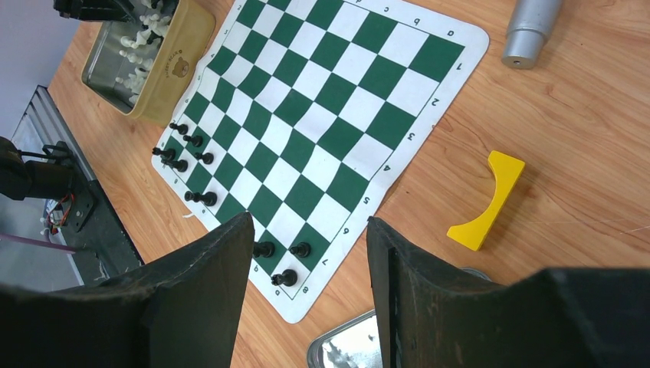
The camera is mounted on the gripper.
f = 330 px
- Between the spot at (364, 248) and the yellow arch block seen at (494, 205), which is at greater depth?
- The spot at (364, 248)
- Camera distance of the spot at (563, 17) (cm)?
- 26.1 centimetres
- Need to know if the spot at (377, 32) is further from the camera than the spot at (507, 129). True or false?
- True
- Where along the depth axis is the spot at (131, 94), counting from the camera (cm)?
- 53.1 centimetres
- Now find how far the spot at (377, 32) is from the yellow arch block seen at (494, 205). Use cm.
- 20.8 centimetres
